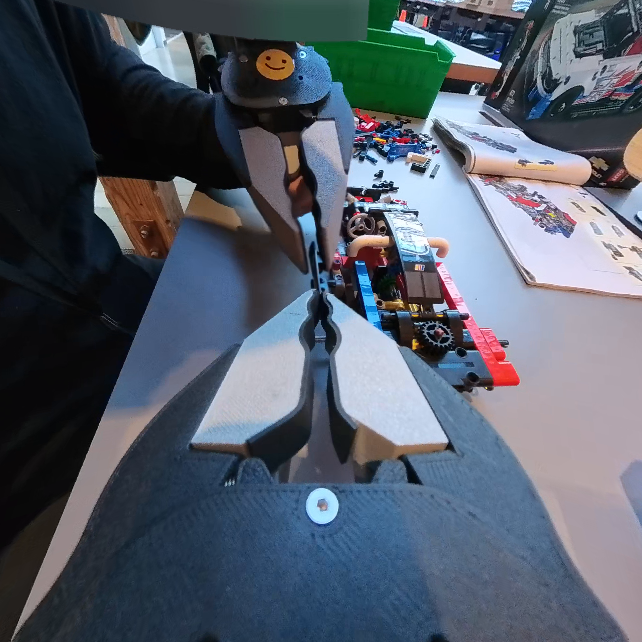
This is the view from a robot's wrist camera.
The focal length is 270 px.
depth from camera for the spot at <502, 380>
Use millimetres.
about 150 mm
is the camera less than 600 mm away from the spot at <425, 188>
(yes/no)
yes
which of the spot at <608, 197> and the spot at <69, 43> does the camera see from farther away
the spot at <608, 197>
